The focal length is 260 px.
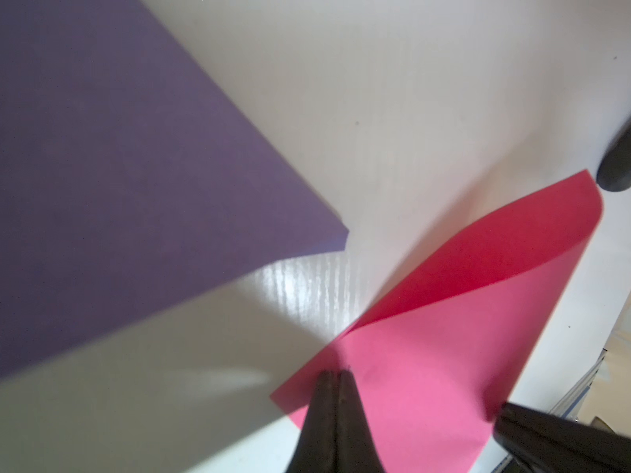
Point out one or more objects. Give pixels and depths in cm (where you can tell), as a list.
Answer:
- white bench (408, 103): 7.2 cm
- pink paper (430, 369)
- purple sheet (101, 164): 5.0 cm

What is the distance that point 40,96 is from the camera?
4.5 centimetres

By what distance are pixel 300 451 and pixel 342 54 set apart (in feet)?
0.287

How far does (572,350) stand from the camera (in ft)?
0.952

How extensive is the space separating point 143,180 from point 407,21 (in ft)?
0.228

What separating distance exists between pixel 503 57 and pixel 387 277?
0.080 meters

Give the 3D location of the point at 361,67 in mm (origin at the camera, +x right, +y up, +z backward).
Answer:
(11, 38, -63)

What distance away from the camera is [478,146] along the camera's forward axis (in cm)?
9.1

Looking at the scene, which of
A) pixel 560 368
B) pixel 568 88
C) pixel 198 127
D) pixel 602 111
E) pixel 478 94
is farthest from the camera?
pixel 560 368

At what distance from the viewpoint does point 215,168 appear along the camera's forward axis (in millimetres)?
58

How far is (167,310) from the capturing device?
6.5 centimetres

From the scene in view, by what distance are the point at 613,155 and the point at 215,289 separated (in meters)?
0.241

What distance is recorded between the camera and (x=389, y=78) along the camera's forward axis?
6.7 centimetres

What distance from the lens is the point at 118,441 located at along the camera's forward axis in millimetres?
70

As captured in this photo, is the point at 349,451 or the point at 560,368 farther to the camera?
the point at 560,368

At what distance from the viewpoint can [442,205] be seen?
95 millimetres

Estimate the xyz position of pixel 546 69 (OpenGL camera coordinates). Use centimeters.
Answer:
(9.0, 6.1, -9.6)

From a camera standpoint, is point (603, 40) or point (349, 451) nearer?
point (349, 451)
